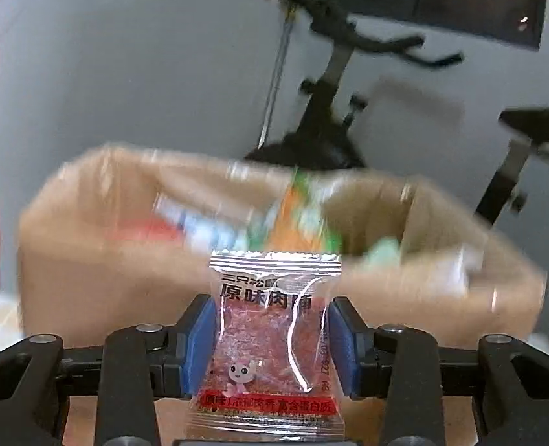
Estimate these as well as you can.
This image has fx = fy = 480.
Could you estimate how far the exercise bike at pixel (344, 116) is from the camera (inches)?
About 53.8 inches.

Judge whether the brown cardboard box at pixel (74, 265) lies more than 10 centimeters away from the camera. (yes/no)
Yes.

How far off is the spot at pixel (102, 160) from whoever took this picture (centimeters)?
About 36.7 centimeters.

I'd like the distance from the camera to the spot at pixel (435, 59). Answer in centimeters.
About 138.8 centimeters.

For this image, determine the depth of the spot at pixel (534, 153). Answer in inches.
About 41.3 inches.

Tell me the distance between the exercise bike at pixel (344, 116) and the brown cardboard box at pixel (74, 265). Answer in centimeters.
About 123.4 centimeters.

